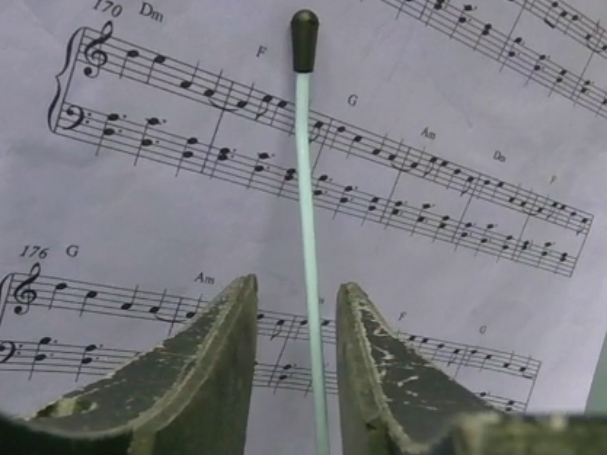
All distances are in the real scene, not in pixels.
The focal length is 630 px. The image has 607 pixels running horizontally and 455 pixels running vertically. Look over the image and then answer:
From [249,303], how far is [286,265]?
36 millimetres

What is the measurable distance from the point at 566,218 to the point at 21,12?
0.166 meters

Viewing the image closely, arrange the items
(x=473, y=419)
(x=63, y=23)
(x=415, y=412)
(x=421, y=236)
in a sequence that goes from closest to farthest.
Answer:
(x=473, y=419)
(x=415, y=412)
(x=63, y=23)
(x=421, y=236)

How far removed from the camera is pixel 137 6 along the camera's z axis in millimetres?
125

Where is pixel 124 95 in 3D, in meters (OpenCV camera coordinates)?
(-0.037, -0.027, 0.129)

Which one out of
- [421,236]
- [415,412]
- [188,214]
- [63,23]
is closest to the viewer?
[415,412]

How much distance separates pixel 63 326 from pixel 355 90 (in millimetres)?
86

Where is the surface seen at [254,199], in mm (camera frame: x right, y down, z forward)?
(-12, -7, 151)

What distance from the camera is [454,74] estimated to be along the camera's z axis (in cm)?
16.3

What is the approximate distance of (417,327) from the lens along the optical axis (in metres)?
0.190

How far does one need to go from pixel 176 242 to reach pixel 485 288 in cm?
10.1

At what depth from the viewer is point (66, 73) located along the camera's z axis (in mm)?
124

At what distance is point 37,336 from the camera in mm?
138

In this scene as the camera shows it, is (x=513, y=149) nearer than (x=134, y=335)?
No

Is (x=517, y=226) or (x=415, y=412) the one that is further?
(x=517, y=226)

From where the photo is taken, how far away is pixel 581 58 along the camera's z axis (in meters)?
0.178

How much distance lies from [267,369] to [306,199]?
0.054m

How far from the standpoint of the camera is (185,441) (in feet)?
0.227

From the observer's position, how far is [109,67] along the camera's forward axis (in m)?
0.127

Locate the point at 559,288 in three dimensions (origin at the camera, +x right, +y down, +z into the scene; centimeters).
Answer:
(8.6, 2.1, 20.9)

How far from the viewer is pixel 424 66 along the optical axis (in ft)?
0.519

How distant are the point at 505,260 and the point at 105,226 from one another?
0.400 ft

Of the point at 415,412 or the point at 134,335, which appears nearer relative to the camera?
the point at 415,412
